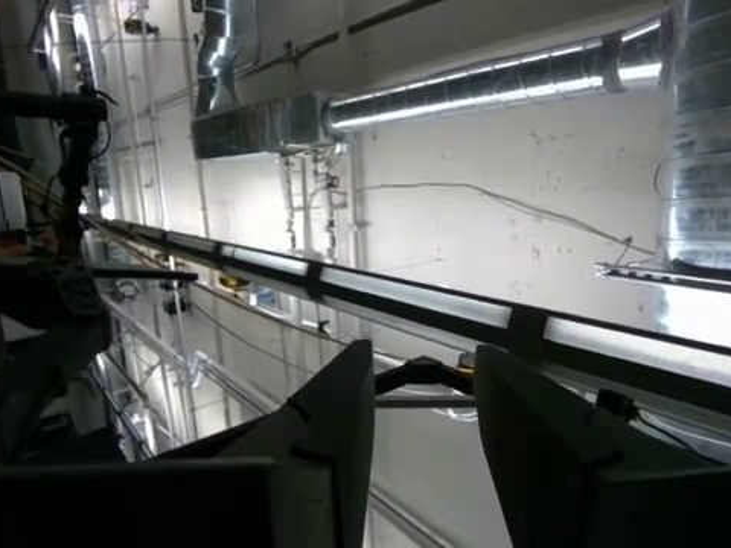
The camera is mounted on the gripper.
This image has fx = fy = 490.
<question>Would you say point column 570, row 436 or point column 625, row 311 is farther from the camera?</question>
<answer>Point column 625, row 311, it's more distant.</answer>
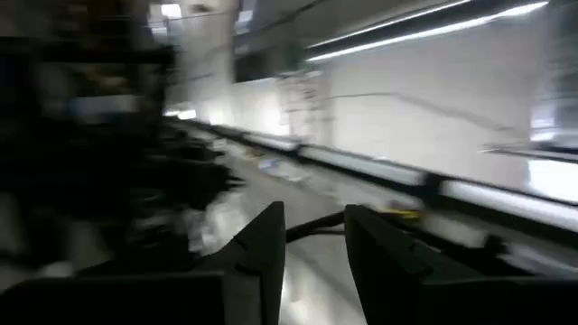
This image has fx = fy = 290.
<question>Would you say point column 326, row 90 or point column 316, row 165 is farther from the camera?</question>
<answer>Point column 326, row 90, it's more distant.</answer>
